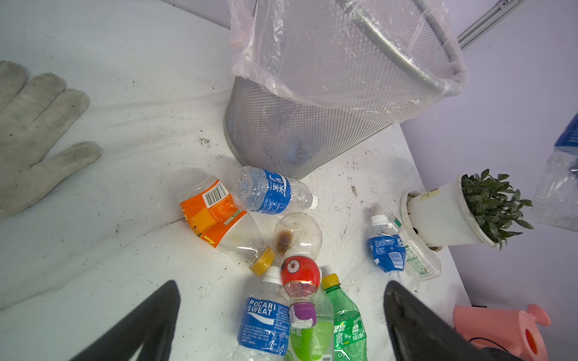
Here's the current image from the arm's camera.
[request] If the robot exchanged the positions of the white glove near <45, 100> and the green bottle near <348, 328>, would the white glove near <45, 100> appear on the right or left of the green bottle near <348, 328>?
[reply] right
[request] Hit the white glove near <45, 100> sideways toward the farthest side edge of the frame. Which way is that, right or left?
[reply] right
